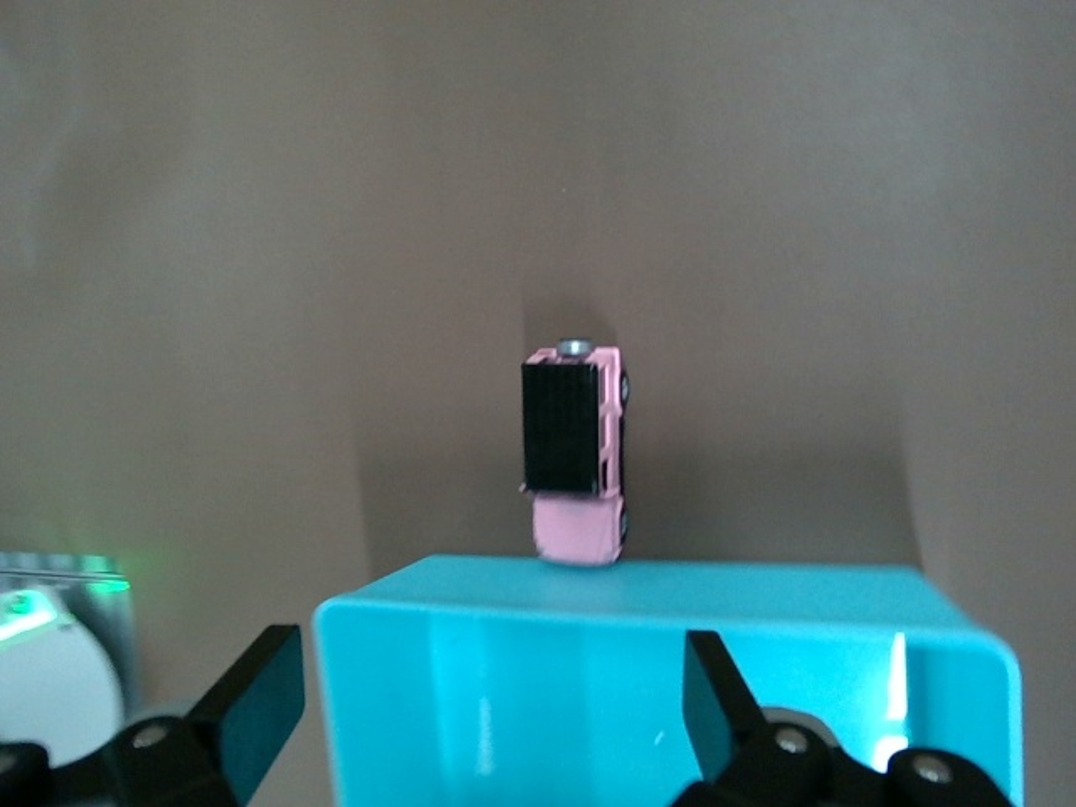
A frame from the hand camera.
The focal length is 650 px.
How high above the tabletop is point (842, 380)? It's 0.0 cm up.
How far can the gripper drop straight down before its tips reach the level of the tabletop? I'd estimate 22.8 cm.
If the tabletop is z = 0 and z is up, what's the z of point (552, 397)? It's 4.3 cm up.
